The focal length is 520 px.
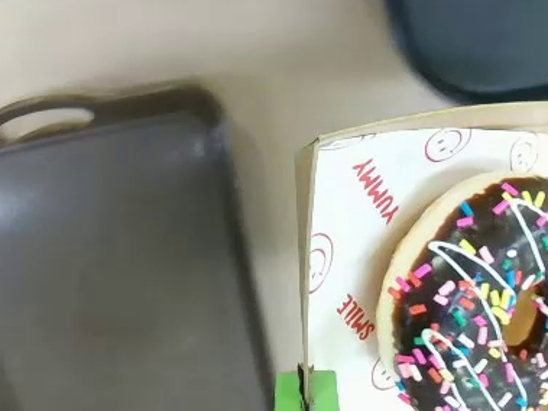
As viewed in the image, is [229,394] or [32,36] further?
[229,394]

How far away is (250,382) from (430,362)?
0.32 m

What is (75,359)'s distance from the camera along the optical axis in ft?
1.42

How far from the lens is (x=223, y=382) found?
0.44 meters

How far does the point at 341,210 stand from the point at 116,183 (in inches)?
11.51

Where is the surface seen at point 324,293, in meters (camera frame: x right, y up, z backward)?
(0.014, -0.024, -0.144)

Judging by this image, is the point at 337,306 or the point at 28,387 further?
the point at 28,387

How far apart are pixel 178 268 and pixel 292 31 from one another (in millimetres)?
203

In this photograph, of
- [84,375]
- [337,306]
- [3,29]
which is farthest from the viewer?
[84,375]

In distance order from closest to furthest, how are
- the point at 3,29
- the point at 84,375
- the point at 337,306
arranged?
the point at 337,306, the point at 3,29, the point at 84,375

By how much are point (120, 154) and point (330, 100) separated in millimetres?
163

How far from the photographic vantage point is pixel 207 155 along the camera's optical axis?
0.39 meters

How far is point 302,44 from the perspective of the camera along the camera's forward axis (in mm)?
373

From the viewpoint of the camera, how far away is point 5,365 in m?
0.44

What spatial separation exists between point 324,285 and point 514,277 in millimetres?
56

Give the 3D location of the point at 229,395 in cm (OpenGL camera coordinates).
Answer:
(-4.1, -16.8, -44.3)

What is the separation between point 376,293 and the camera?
0.492 feet

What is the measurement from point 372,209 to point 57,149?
0.32 m

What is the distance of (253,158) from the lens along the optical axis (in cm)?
39.3

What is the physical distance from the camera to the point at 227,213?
40.1cm

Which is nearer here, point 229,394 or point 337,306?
point 337,306

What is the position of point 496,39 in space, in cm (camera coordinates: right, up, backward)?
(11.6, 8.9, -25.1)

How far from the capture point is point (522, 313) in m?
0.15
